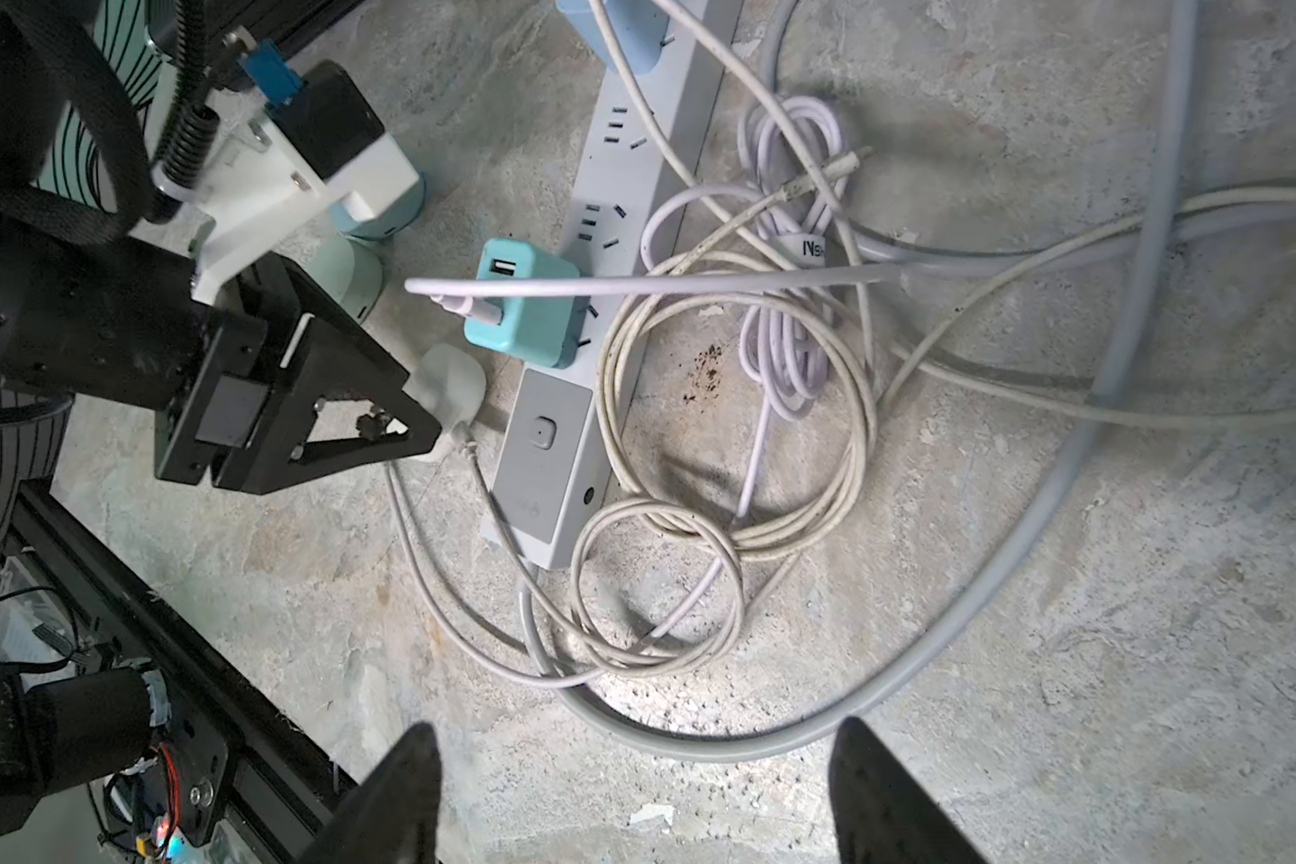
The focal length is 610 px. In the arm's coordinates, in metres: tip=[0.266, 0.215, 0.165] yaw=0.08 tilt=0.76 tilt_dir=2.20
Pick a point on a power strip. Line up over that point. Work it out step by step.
Power strip: at (639, 144)
Where the gripper would land: (813, 612)
Offset right in the image ≈ -0.059 m
Offset up in the image ≈ 0.183 m
Image right, in the arm's axes = (cos(yaw), sin(yaw)) = (cos(0.08), sin(0.08)) = (0.997, 0.080)
Image up, in the arm's axes = (-sin(yaw), cos(yaw)) = (-0.080, 0.997)
Move = offset right × image right + offset up × image up = -0.059 × (0.997, 0.080) + 0.183 × (-0.080, 0.997) = (-0.073, 0.178) m
New position = tip + move = (0.266, 0.215) + (-0.073, 0.178) = (0.193, 0.393) m
Distance to move = √((-0.073)² + 0.178²) = 0.192 m
Lined up already (within 0.02 m)? 0.192 ≥ 0.02, so no
